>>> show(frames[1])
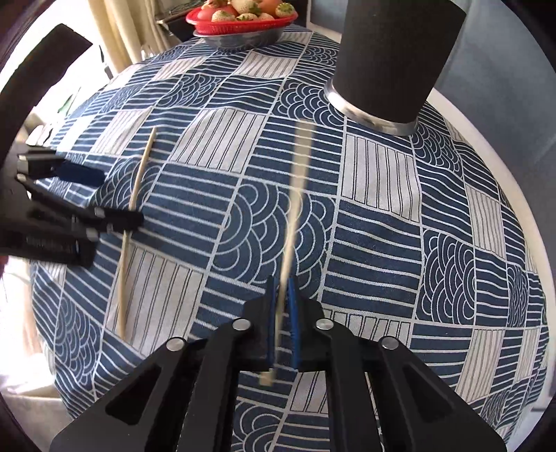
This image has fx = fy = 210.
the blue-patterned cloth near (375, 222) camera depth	143 millimeters
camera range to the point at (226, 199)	149 millimeters
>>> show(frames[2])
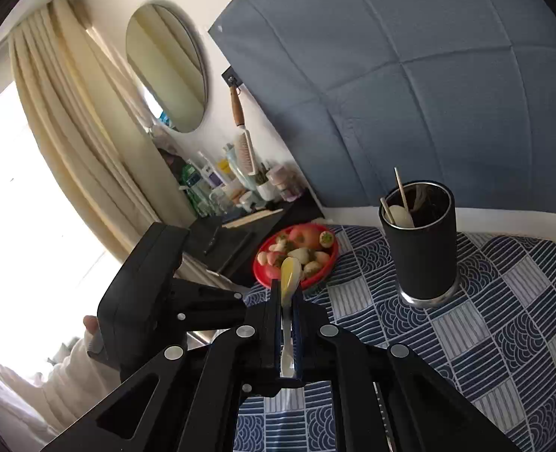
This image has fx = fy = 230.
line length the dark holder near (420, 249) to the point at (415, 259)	20 millimeters
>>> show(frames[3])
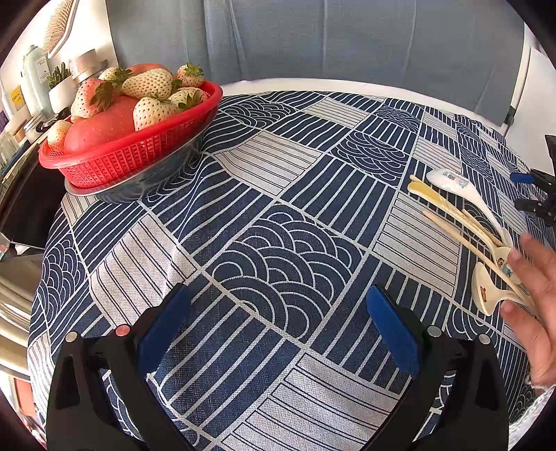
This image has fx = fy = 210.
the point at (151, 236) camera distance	135 millimeters
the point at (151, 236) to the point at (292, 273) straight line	101 millimeters
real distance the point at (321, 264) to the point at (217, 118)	211 millimeters
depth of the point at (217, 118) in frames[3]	230 millimeters
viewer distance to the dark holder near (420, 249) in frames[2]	237 millimeters
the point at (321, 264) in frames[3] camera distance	124 millimeters
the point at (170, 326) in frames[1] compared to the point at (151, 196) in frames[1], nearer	The point at (170, 326) in frames[1]
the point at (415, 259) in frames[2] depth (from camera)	252 millimeters
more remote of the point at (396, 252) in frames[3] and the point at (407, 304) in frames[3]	The point at (396, 252) in frames[3]
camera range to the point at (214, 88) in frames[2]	592 millimeters
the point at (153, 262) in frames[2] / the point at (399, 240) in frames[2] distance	255 millimeters
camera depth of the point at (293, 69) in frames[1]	217 millimeters
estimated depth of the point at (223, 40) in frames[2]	433 millimeters
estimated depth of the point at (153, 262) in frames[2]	115 millimeters
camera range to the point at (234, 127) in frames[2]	661 millimeters
